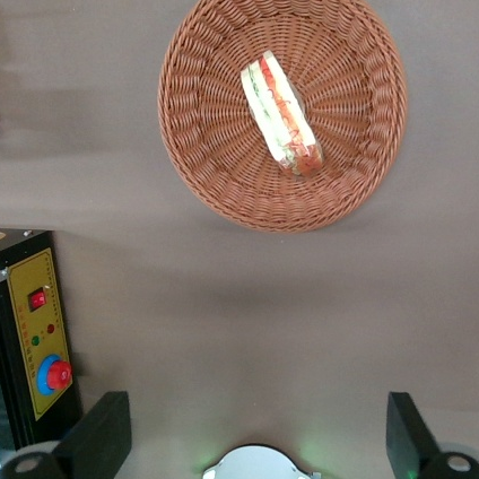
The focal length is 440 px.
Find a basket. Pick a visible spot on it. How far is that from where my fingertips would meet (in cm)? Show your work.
Where the fingertips would meet: pixel (262, 399), depth ~ 16.3 cm
Basket: pixel (201, 151), depth ~ 57.0 cm
Forward = object depth - fingertip depth = 57.0 - 16.3 = 40.7 cm
Right of the fingertips ~ -10.9 cm
Down from the fingertips ~ -19.2 cm
Distance = sqrt(forward**2 + right**2 + down**2) = sqrt(40.7**2 + (-10.9)**2 + (-19.2)**2) = 46.3 cm
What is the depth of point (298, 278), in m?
0.637
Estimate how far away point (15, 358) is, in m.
0.573
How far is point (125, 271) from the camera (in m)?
0.654
